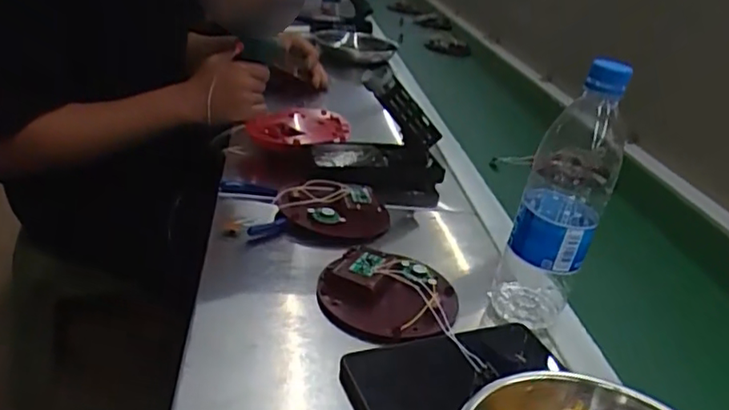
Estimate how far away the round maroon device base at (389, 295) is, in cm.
51.2
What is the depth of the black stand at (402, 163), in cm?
72.1
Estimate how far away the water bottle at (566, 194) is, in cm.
48.2
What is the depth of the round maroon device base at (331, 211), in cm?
62.7
